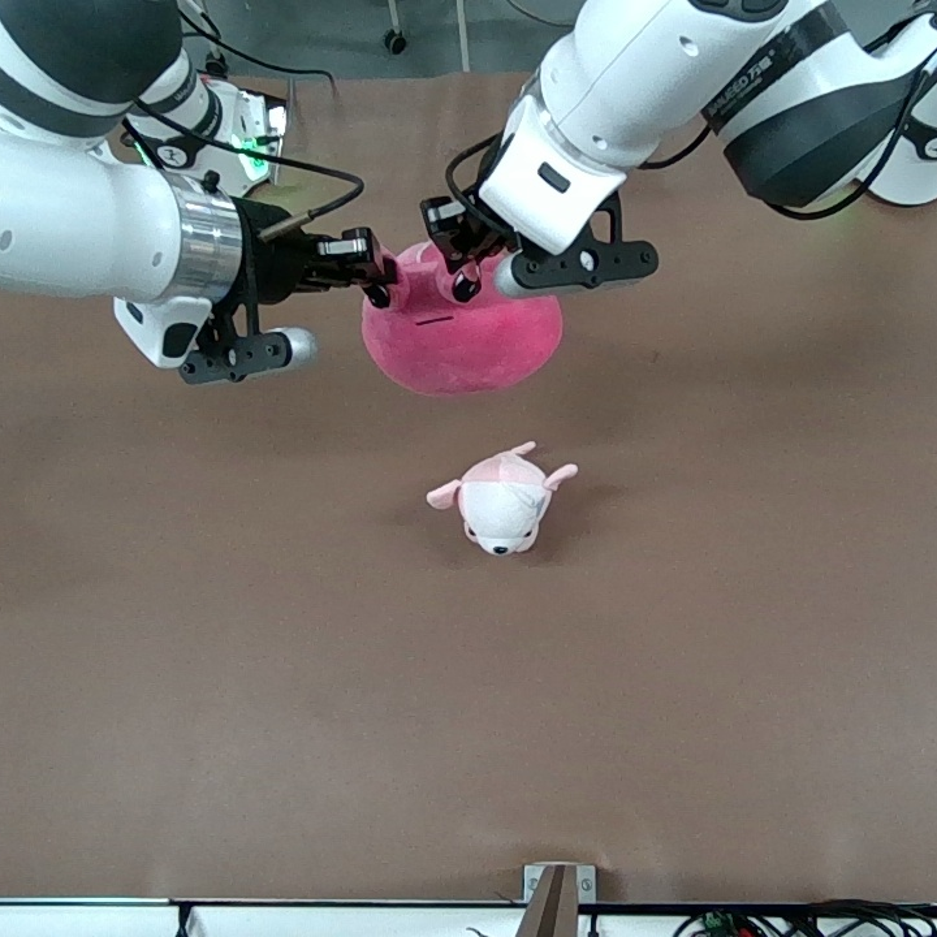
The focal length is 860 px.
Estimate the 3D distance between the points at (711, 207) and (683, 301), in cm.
16.6
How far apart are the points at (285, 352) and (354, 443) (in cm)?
59.3
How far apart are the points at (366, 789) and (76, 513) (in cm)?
53.2
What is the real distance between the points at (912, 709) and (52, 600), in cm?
107.1
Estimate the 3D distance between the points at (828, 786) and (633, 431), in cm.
49.6
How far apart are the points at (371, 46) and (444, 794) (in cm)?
220.4
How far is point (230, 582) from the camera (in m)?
1.095
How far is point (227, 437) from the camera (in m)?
1.169
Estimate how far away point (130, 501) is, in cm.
114.0
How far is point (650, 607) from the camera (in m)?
1.069
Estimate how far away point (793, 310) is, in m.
1.215
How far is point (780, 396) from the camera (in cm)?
116.9
